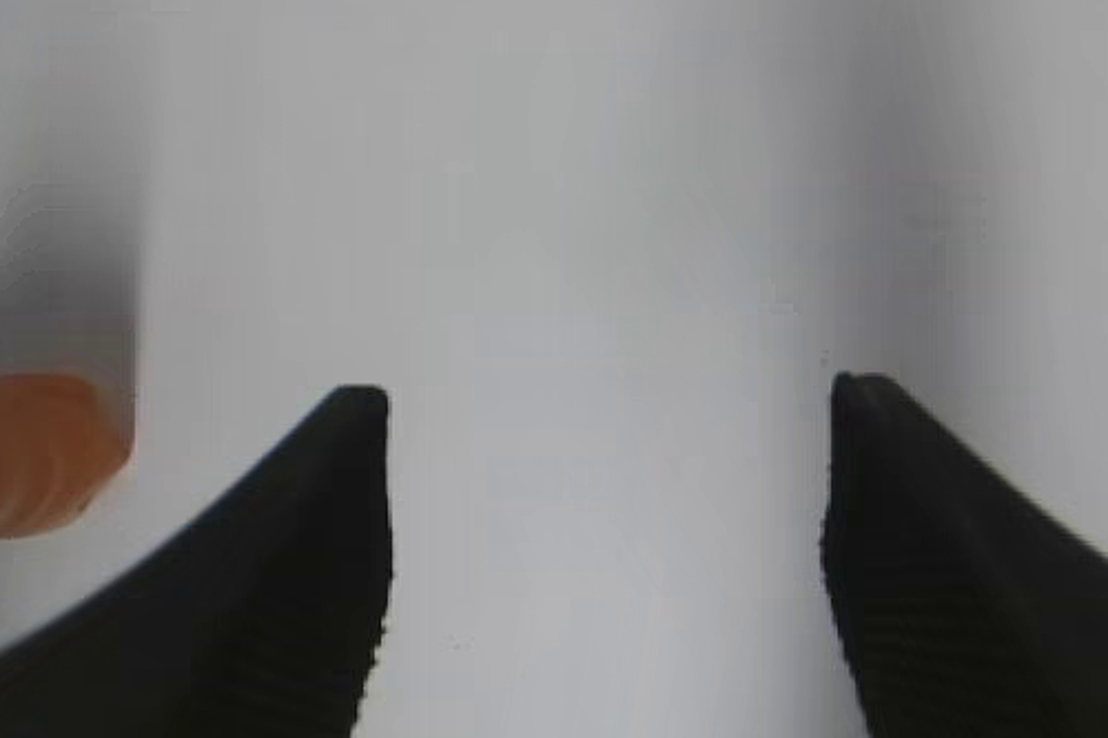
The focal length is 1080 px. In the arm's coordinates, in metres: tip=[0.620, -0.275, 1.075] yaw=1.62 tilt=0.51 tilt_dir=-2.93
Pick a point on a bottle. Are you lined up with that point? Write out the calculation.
Bottle: pixel (12, 455)
Going straight down, the gripper lands at: (666, 362)
Offset right in the image: about -0.226 m
Offset up in the image: about -0.028 m
Image right, in the arm's axes = (cos(yaw), sin(yaw)) = (cos(1.62), sin(1.62)) = (-0.049, 0.999)
Image up, in the arm's axes = (-sin(yaw), cos(yaw)) = (-0.999, -0.049)
Move = offset right * image right + offset up * image up = -0.226 * (-0.049, 0.999) + (-0.028) * (-0.999, -0.049) = (0.039, -0.224) m
Target = tip + move = (0.620, -0.275) + (0.039, -0.224) = (0.659, -0.499) m
Length of the move = sqrt(0.039^2 + (-0.224)^2) = 0.227 m
Lined up (within 0.02 m)? 0.227 >= 0.02, so no
